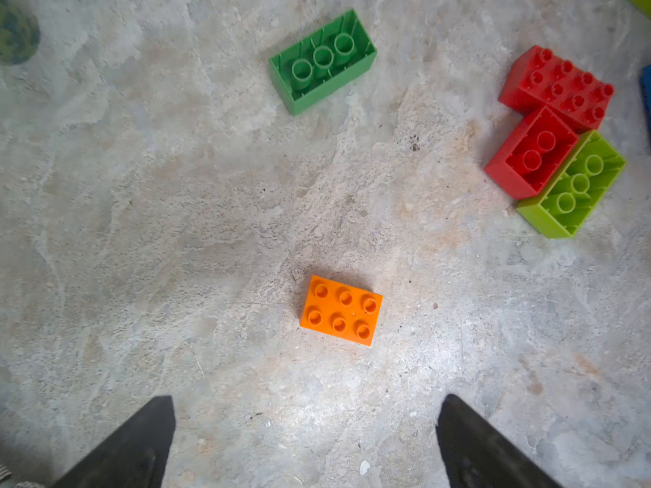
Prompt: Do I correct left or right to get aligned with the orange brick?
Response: right

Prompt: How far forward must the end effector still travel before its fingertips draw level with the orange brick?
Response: 8.3 centimeters

